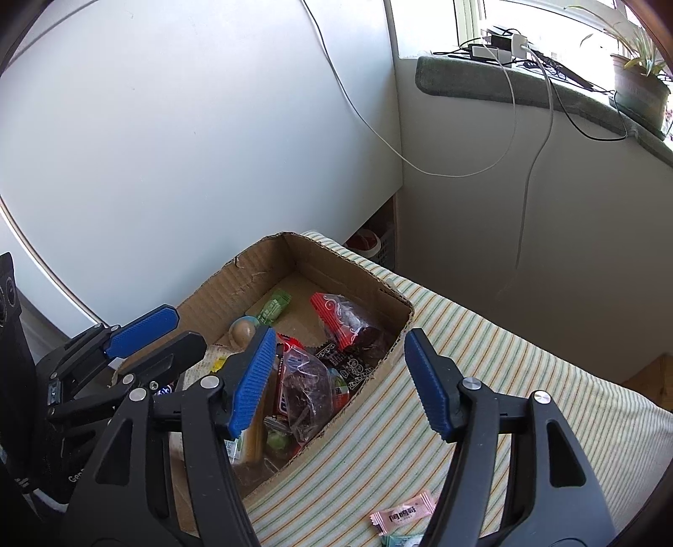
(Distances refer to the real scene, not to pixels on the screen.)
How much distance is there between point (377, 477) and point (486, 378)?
0.396ft

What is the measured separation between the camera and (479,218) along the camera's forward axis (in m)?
0.494

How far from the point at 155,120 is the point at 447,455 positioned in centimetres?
38.2

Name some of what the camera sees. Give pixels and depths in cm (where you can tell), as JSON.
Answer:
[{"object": "pink sachet", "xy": [404, 514]}, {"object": "green sachet", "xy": [276, 306], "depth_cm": 25.1}, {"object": "red-topped clear packet", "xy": [349, 324]}, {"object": "striped cloth", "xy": [505, 379], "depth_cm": 17.3}, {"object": "cardboard box", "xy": [295, 286], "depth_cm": 27.9}]

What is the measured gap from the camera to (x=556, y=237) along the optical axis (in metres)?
0.376

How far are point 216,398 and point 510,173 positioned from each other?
0.521 m

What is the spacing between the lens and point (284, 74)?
25.3cm

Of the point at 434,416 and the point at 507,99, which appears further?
the point at 507,99

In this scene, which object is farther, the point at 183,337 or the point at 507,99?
the point at 507,99

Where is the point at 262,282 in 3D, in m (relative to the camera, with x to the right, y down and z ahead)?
(-0.081, 0.019, 0.271)

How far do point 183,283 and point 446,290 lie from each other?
667mm

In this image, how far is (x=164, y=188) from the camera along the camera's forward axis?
0.211 metres

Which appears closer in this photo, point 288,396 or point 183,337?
point 183,337

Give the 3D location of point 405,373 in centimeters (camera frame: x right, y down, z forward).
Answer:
(5.8, 9.2, 20.2)

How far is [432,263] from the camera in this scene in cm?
68.8

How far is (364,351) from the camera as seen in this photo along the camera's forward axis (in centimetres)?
20.6

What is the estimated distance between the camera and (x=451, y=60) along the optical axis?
0.317 metres

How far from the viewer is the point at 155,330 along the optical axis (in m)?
0.133
